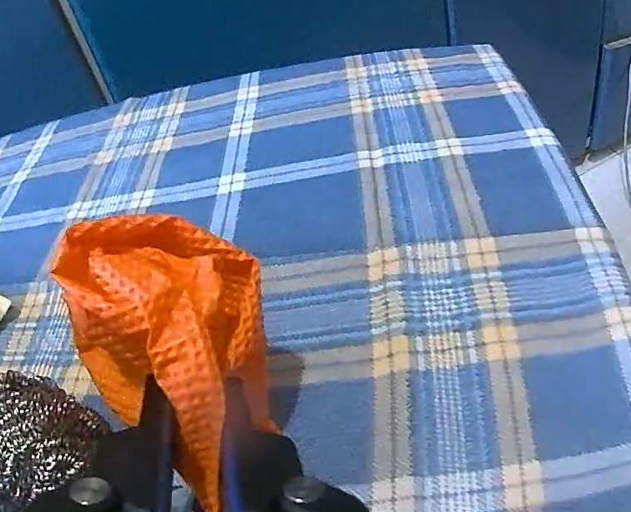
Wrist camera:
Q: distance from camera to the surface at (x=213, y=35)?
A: About 532 millimetres from the camera.
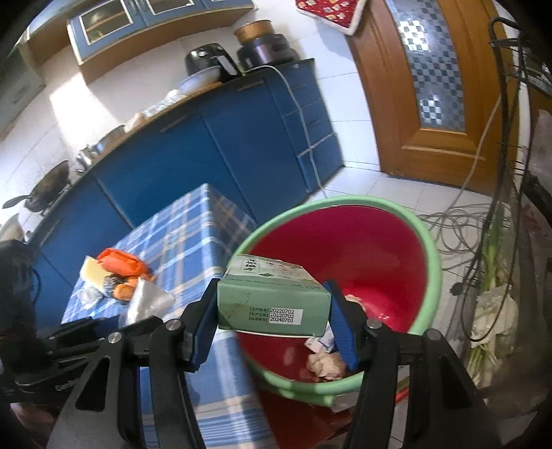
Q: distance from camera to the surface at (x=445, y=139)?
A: About 706 millimetres from the camera.
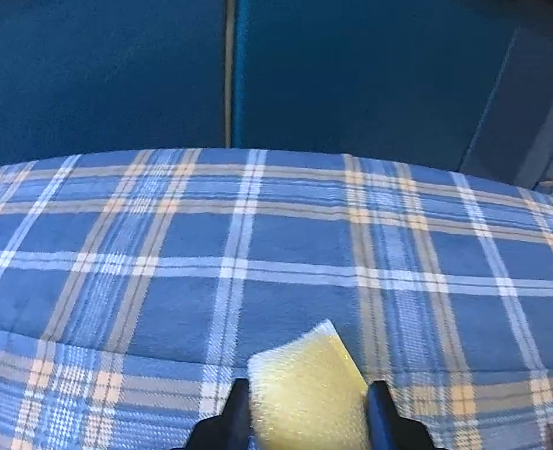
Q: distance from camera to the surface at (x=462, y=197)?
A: About 233 millimetres from the camera.
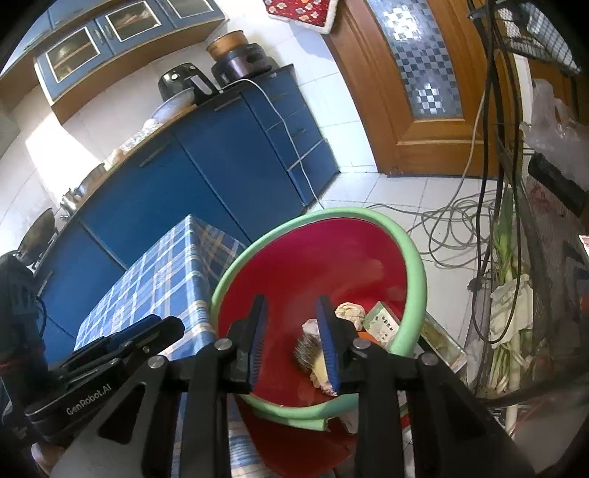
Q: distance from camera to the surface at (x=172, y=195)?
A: About 742 millimetres from the camera.
